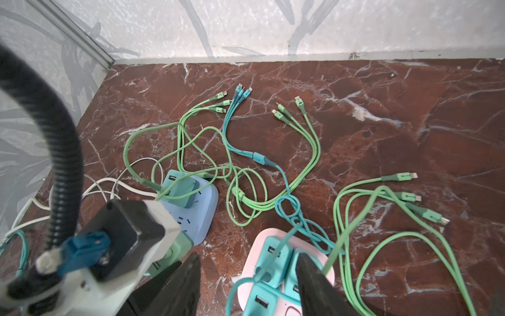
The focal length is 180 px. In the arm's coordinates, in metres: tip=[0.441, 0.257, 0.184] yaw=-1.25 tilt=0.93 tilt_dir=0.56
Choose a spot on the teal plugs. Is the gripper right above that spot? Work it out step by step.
Teal plugs: pixel (269, 260)
Going straight down, the gripper lands at: (273, 253)
Gap right in the image ≈ -0.004 m
Gap up in the image ≈ -0.005 m
Image right, in the arm's axes = (cos(yaw), sin(yaw)) = (cos(-1.25), sin(-1.25)) = (0.315, -0.949)
Image up, in the arm's axes = (-sin(yaw), cos(yaw)) = (0.949, 0.315)
Move = gap right × image right + gap up × image up = -0.004 × (0.315, -0.949) + (-0.005) × (0.949, 0.315) = (-0.006, 0.002) m
Target = tip + move = (0.441, 0.257) + (-0.006, 0.002) = (0.435, 0.259) m
Length of the move = √((-0.006)² + 0.002²) = 0.006 m
Lined up (within 0.02 m)? 0.006 < 0.02, so yes
